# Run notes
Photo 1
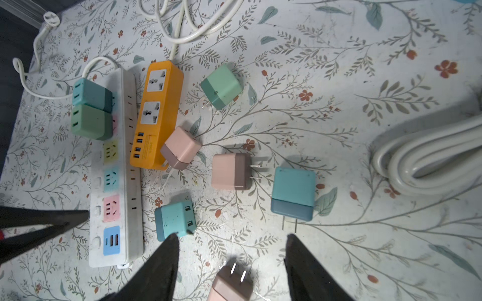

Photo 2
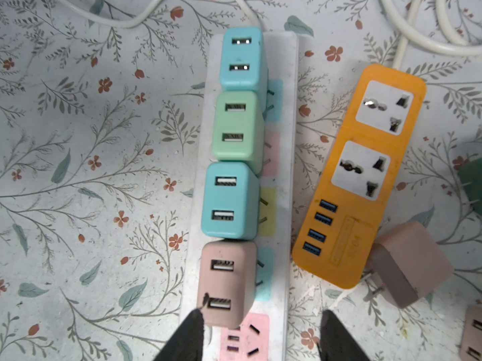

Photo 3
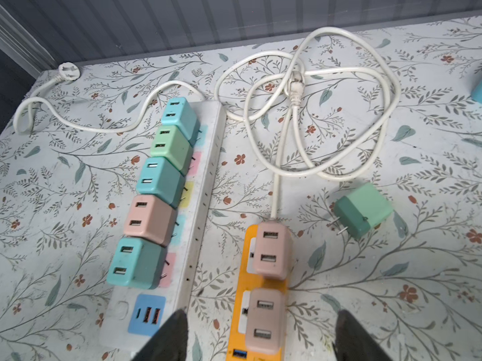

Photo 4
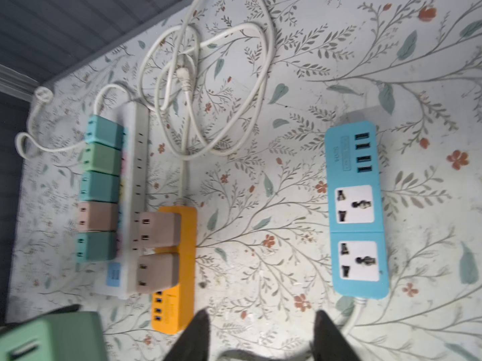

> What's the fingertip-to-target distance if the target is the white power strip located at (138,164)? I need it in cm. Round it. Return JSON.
{"result_cm": 37}
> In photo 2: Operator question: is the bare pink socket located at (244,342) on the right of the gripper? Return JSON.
{"result": false}
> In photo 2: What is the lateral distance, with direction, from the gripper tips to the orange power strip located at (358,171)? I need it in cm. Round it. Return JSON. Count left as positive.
{"left_cm": -7}
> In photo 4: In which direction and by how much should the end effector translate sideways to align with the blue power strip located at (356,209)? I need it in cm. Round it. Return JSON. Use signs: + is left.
{"left_cm": -9}
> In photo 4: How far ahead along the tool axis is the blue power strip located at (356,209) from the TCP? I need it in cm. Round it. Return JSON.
{"result_cm": 13}
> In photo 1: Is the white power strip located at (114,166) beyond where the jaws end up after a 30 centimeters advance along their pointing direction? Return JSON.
{"result": false}
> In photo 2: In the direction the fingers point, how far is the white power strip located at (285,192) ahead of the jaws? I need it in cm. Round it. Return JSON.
{"result_cm": 9}
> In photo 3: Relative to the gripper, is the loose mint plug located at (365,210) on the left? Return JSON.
{"result": false}
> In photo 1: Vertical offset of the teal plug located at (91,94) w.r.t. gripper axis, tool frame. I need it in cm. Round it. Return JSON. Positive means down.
{"down_cm": -4}
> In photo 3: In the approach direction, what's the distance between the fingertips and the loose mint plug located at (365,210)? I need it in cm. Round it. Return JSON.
{"result_cm": 14}
